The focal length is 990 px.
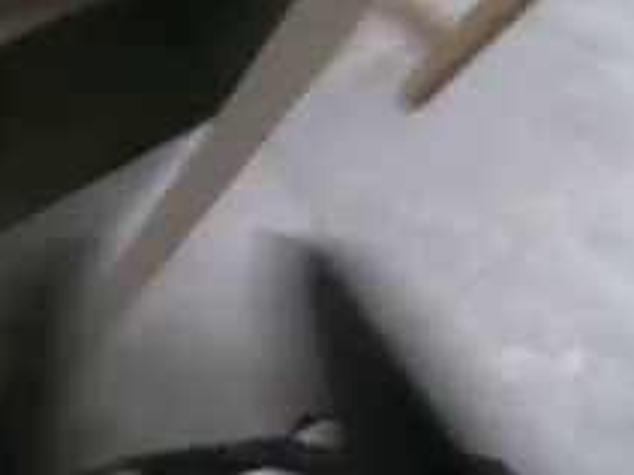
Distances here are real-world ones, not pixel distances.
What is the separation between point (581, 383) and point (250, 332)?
34.2 cm

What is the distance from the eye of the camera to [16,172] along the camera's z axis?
690 millimetres

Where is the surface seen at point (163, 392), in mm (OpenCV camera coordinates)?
(-130, 130, 811)

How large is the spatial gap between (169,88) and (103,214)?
0.152 metres

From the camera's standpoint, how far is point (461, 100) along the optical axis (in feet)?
3.554

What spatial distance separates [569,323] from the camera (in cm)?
103.1

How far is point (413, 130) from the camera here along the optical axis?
103.9cm

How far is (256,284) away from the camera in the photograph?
0.892m

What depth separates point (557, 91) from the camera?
1149 millimetres

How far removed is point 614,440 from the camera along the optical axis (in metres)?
0.998

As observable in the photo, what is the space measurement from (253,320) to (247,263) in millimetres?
53

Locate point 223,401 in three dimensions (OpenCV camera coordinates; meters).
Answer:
(-0.081, 0.140, 0.832)

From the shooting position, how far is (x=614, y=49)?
121.8cm

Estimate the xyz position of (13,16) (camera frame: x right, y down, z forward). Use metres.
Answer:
(-0.136, -0.099, 0.428)

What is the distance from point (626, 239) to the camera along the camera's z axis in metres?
1.110

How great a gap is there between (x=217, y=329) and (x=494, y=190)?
0.351 meters
